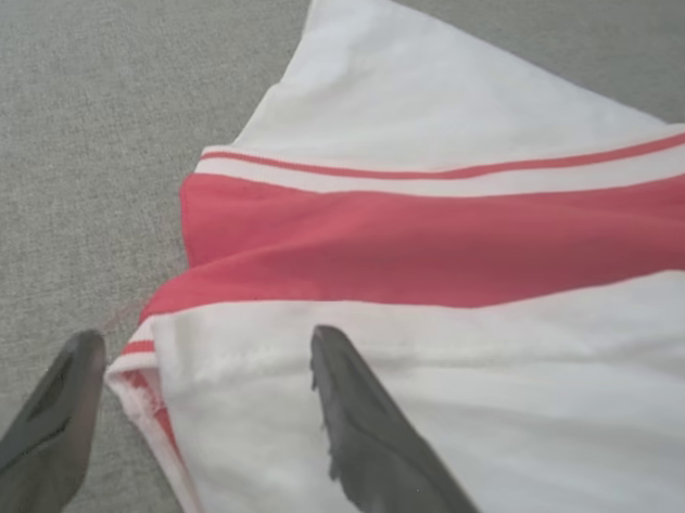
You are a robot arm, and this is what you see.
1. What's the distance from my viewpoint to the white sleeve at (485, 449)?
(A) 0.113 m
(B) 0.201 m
(A) 0.113 m
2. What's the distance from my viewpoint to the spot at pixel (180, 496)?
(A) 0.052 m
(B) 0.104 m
(B) 0.104 m
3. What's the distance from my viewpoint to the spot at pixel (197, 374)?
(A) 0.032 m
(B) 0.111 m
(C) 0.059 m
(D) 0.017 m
(B) 0.111 m
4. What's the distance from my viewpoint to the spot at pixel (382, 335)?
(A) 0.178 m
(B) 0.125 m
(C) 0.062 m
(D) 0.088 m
(B) 0.125 m
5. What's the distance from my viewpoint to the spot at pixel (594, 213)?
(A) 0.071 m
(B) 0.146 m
(B) 0.146 m
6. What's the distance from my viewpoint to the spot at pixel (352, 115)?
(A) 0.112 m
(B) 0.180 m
(B) 0.180 m
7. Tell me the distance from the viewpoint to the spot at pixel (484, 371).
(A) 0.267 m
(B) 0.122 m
(B) 0.122 m
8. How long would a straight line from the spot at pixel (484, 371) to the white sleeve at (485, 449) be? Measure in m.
0.017 m
